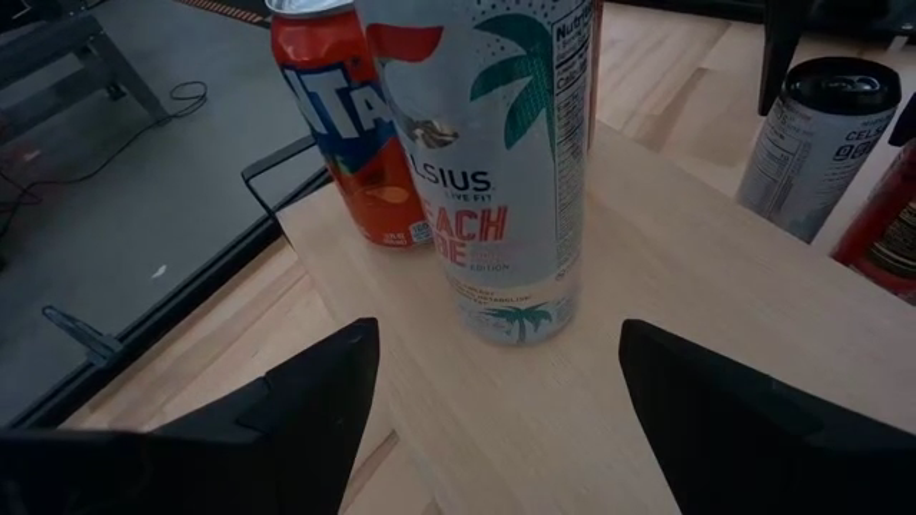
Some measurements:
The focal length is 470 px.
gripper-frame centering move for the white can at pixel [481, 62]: left 0.006 m and up 0.062 m
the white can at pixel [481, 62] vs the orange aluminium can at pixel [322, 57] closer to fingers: the white can
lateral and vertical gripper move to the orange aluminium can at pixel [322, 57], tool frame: left 0.058 m and up 0.067 m
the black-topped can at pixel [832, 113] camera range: 0.248 m
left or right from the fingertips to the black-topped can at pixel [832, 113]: right
